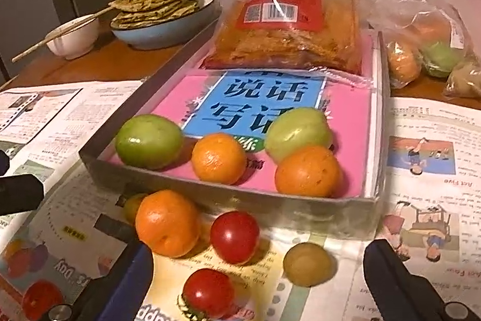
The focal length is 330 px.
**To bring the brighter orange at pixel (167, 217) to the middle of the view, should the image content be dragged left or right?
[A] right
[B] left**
[A]

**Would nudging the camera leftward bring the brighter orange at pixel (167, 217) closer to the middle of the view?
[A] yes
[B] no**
[A]

